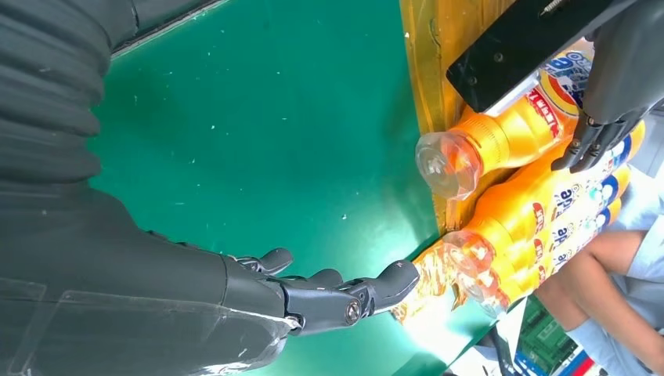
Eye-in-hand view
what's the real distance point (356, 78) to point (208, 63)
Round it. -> Taking depth into account, point (356, 78) and point (208, 63) are 11cm apart.
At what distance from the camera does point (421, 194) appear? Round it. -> Point (421, 194) has a depth from the camera of 36cm.
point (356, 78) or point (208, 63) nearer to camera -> Checking point (356, 78) against point (208, 63), the one with less depth is point (208, 63).
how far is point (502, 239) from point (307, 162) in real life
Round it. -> Point (307, 162) and point (502, 239) sit about 26cm from each other.
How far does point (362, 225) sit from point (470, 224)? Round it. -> Taking depth into account, point (470, 224) and point (362, 225) are 16cm apart.
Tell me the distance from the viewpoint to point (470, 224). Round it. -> As far as I can tell, point (470, 224) is 41cm from the camera.
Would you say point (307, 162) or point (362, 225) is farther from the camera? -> Looking at point (307, 162) and point (362, 225), the one further back is point (362, 225).
